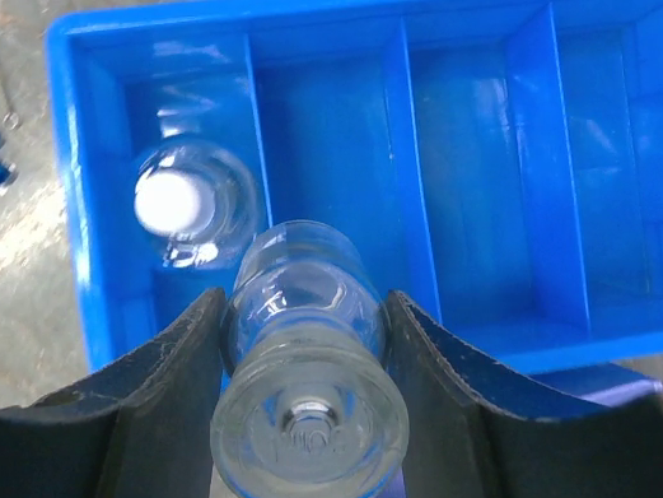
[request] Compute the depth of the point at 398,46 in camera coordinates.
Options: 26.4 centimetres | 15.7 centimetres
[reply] 26.4 centimetres
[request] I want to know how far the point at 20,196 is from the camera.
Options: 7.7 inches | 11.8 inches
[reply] 11.8 inches
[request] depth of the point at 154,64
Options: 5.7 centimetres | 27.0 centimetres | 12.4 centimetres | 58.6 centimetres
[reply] 27.0 centimetres
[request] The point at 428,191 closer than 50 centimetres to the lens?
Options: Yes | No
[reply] Yes
